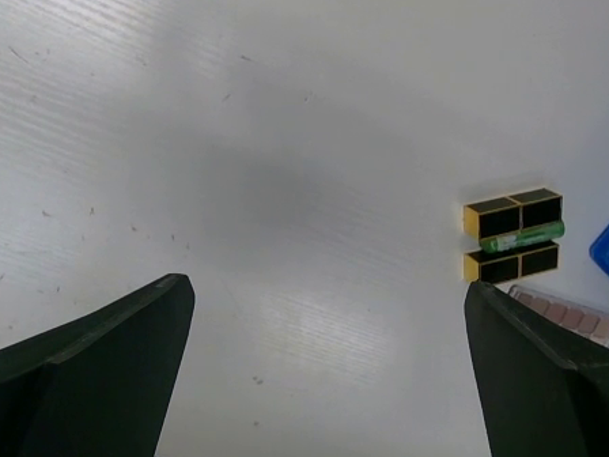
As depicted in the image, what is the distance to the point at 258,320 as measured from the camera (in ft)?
1.295

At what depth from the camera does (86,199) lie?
1.116ft

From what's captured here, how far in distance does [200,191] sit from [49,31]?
12.2 cm

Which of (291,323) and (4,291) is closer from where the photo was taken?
(4,291)

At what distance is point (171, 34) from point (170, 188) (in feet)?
0.306

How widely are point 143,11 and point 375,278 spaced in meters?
0.238

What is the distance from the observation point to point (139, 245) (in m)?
0.357

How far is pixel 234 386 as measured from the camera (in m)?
0.409

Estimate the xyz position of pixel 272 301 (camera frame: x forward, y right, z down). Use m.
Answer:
(0.392, -0.023, 0.053)

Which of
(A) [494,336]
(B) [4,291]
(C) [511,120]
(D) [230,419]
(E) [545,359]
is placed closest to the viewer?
(E) [545,359]

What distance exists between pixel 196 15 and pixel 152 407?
0.852 ft

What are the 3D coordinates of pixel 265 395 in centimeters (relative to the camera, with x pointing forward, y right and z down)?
(41.8, -3.0, 12.9)

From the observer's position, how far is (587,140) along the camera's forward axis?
41.0 cm

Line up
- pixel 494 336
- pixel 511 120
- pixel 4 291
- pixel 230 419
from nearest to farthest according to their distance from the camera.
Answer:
pixel 494 336 → pixel 4 291 → pixel 511 120 → pixel 230 419

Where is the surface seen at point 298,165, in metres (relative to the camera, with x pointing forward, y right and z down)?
(0.363, -0.004, -0.043)

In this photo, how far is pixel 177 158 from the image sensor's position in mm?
344

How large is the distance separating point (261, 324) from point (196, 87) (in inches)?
6.79

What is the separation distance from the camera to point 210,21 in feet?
1.058

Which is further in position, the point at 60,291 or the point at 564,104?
the point at 564,104

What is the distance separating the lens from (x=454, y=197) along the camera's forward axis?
398 millimetres

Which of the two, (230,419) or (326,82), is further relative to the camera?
(230,419)

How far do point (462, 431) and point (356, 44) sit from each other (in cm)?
35.4

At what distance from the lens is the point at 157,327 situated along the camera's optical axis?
0.123 metres
